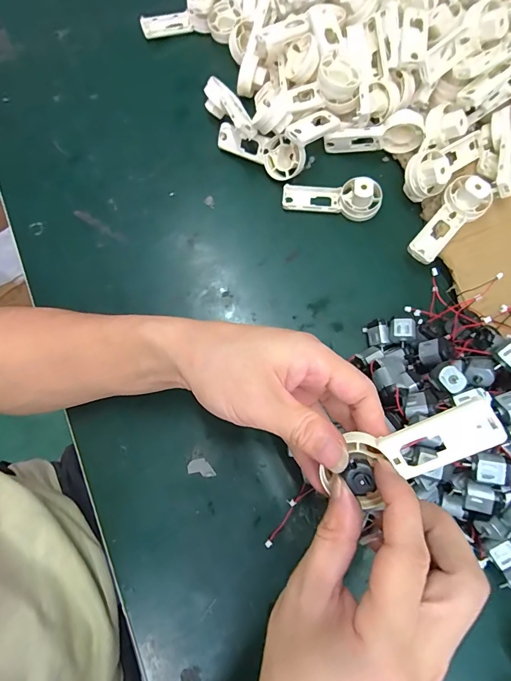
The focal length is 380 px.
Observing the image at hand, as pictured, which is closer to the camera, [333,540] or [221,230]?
[333,540]

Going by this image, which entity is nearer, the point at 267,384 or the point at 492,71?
the point at 267,384

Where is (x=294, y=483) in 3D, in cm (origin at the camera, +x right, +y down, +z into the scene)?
(3.1, 11.5, 30.9)

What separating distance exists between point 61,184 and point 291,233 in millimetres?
243

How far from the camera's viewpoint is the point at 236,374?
0.211 m

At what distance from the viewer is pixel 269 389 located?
8.24 inches

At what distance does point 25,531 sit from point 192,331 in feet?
0.783

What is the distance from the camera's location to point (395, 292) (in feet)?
1.164

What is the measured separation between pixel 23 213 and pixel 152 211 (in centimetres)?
12.8

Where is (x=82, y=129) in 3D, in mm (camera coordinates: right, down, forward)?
(-190, -232, 422)

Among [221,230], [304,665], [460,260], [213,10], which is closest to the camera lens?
[304,665]

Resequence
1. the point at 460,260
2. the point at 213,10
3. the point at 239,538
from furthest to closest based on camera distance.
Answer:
1. the point at 213,10
2. the point at 460,260
3. the point at 239,538

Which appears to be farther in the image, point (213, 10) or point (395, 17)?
point (213, 10)

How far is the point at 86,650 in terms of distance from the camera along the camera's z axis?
1.075 feet

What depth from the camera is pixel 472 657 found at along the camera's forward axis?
279 mm

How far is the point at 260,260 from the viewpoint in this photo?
36.9cm

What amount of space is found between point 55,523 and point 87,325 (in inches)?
7.79

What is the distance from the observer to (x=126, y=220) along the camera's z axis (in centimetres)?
38.6

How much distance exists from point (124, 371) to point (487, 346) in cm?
26.5

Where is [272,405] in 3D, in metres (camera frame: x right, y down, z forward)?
(0.009, 0.035, 0.207)

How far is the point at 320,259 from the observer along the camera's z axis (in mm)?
367

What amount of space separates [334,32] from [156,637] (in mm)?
535

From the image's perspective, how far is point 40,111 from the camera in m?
0.430
